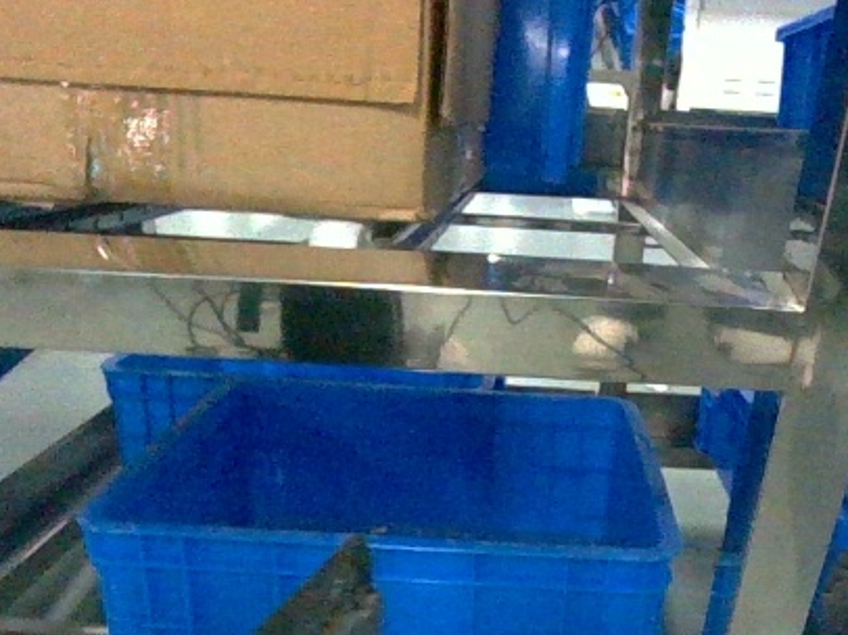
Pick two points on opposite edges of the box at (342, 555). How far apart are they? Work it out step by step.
True size ≈ 39.6 cm
Opposite edges: (87, 540), (668, 575)
Apparent size = sqrt((668 - 87)^2 + (575 - 540)^2) = 582 px
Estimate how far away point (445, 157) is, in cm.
44.4
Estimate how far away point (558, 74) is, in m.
0.701
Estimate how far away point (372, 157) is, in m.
0.372
